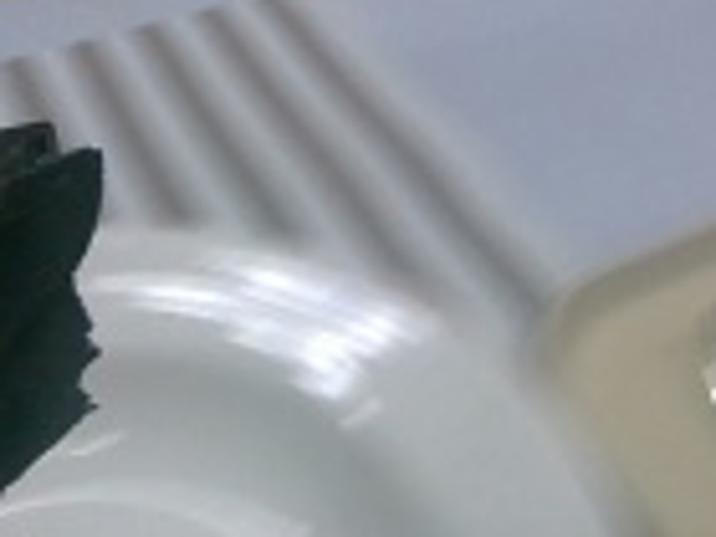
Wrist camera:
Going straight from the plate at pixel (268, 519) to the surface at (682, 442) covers 9.3 cm.
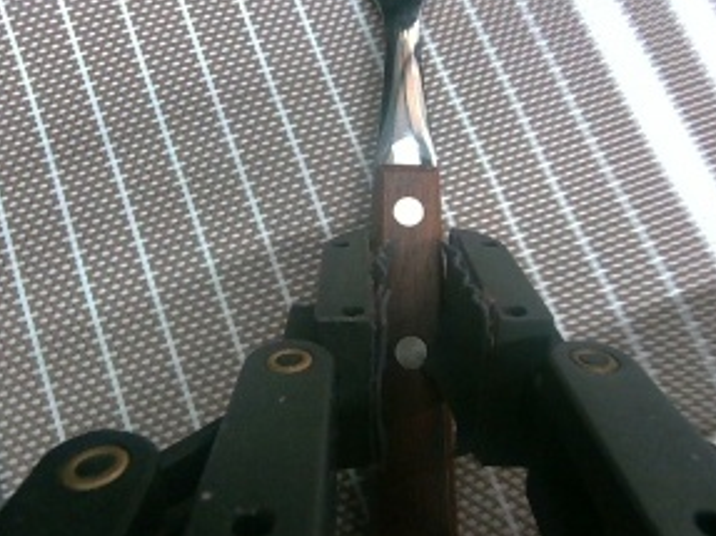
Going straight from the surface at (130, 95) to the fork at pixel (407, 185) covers 6.8 cm.
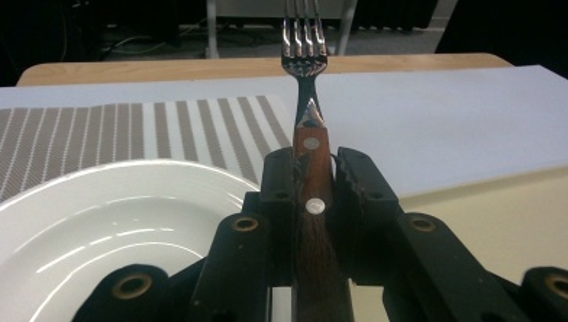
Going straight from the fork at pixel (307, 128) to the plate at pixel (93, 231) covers 16.4 cm.
